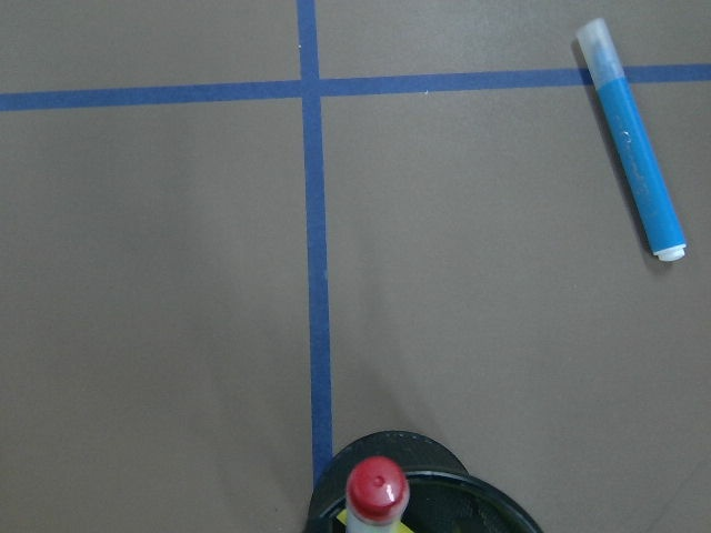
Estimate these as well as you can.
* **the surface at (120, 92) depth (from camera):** 0.28 metres
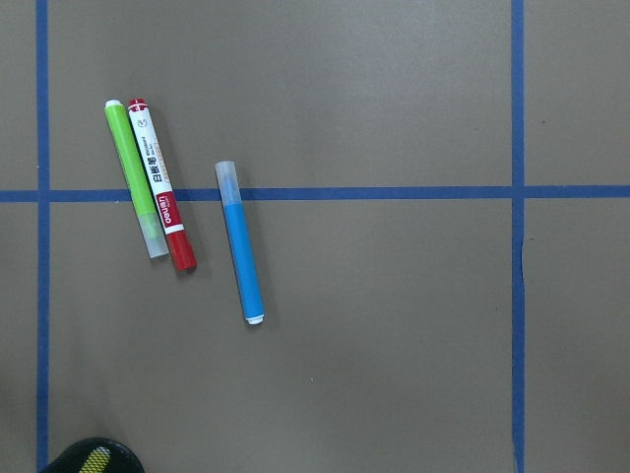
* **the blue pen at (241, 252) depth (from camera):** 0.36 metres
